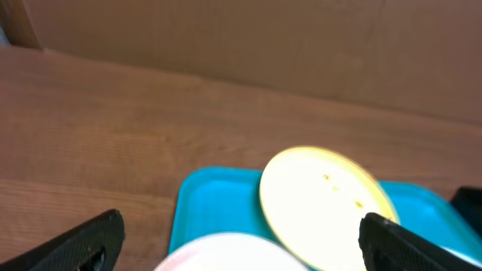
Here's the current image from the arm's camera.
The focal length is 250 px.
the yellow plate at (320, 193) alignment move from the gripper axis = 11.5 cm right and 16.0 cm down
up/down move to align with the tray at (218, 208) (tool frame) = 15.2 cm down
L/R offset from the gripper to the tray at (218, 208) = 3.0 cm left
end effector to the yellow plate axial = 21.5 cm
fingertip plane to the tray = 17.4 cm
